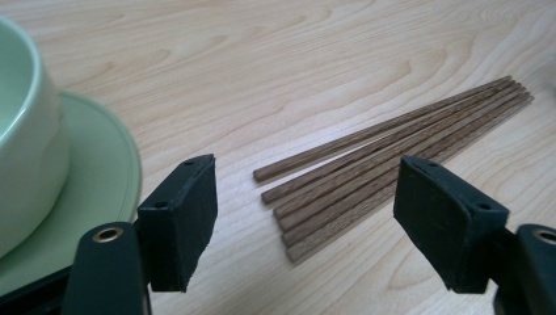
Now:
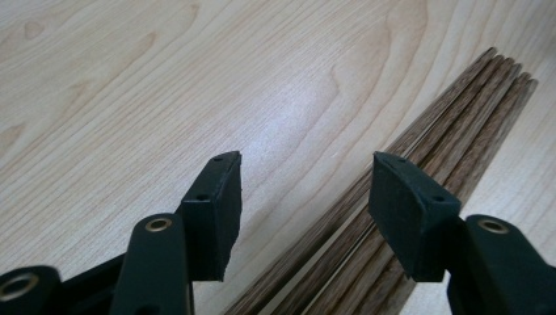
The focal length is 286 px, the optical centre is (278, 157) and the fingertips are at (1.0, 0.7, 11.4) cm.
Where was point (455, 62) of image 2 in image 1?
[484, 77]
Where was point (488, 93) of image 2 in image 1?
[501, 95]
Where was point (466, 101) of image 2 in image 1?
[486, 95]
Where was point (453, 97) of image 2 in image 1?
[477, 92]
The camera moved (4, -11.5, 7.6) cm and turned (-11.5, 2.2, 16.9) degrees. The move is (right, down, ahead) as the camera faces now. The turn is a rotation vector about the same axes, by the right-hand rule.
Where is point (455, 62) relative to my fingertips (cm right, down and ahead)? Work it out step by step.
Same point in image 1: (484, 77)
Lens distortion: small
Corrected for the turn = (484, 77) rotated by (11.5, -2.2, -16.9) degrees = (445, -47)
Shift in y = -47 - 62 = -109 px
Pixels from centre = -47 - 157 = -204 px
Depth = (focal length · move down - pixels from centre · move ahead) / shift = (286 · (-11.5) - (-204) · 7.6) / (-109) = (-3289 - (-1550.4)) / (-109) = -1738.6 / (-109) = 16.0 cm
Right of the camera = (x - centre x) · depth / focal length = (455 - 278) · 16.0 / 286 = 9.9 cm
Down from the camera = (y - centre y) · depth / focal length = (62 - 157) · 16.0 / 286 = -5.3 cm
Offset = (right, down, depth) - fingertips = (9.9, -5.3, 16.0) - (1.0, 0.7, 11.4) = (8.9, -6.0, 4.6) cm
Is that point where the fingertips would close? no
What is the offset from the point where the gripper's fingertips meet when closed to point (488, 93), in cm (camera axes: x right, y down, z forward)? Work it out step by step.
Same point in image 1: (501, 95)
Lens distortion: small
Corrected for the turn = (501, 95) rotated by (11.5, -2.2, -16.9) degrees = (465, -32)
Shift in y = -32 - 93 = -125 px
Pixels from centre = -32 - 157 = -189 px
Depth = (focal length · move down - pixels from centre · move ahead) / shift = (286 · (-11.5) - (-189) · 7.6) / (-125) = (-3289 - (-1436.4)) / (-125) = -1852.6 / (-125) = 14.8 cm
Right of the camera = (x - centre x) · depth / focal length = (488 - 278) · 14.8 / 286 = 10.9 cm
Down from the camera = (y - centre y) · depth / focal length = (93 - 157) · 14.8 / 286 = -3.3 cm
Offset = (right, down, depth) - fingertips = (10.9, -3.3, 14.8) - (1.0, 0.7, 11.4) = (9.9, -4.0, 3.4) cm
Is that point where the fingertips would close? no
